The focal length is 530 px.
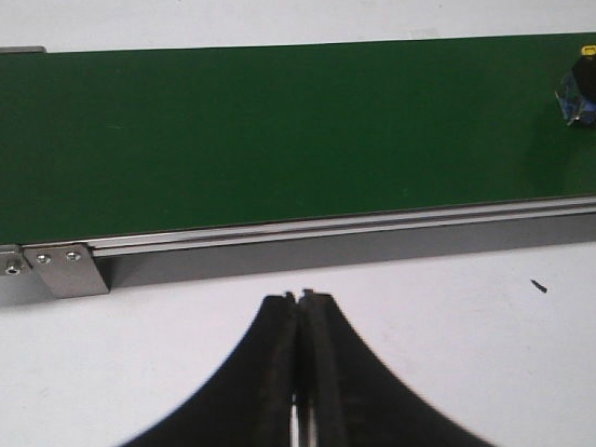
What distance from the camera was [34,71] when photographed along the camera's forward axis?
1.165 ft

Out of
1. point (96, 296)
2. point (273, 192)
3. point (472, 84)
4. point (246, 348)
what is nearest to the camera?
point (246, 348)

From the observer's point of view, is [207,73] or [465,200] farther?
[207,73]

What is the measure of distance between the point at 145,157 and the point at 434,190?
0.598 feet

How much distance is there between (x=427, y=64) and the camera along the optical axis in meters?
0.390

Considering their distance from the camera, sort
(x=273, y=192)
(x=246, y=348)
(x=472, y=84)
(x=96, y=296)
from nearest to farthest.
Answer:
(x=246, y=348) → (x=273, y=192) → (x=96, y=296) → (x=472, y=84)

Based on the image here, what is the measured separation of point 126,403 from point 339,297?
150mm

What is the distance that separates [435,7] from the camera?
0.529m

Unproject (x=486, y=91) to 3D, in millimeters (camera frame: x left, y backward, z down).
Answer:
(-136, -381, -95)

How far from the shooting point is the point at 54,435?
309 mm

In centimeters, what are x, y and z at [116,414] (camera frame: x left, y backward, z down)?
(10.7, -31.8, 11.2)

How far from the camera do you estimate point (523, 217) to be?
13.78 inches

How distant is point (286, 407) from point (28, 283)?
12.90 inches

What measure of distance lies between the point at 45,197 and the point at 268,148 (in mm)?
135

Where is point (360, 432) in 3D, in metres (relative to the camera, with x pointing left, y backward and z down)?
(-0.008, -0.066, 0.025)

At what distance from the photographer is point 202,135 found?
1.122 feet

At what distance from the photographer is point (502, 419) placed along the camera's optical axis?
13.20 inches

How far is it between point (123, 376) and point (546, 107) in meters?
0.337

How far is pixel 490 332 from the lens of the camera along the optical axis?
1.194ft

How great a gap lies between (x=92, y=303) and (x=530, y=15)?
0.489 m

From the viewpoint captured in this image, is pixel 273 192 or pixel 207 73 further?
pixel 207 73

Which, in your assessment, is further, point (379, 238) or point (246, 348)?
point (379, 238)

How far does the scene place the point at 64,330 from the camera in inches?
13.37
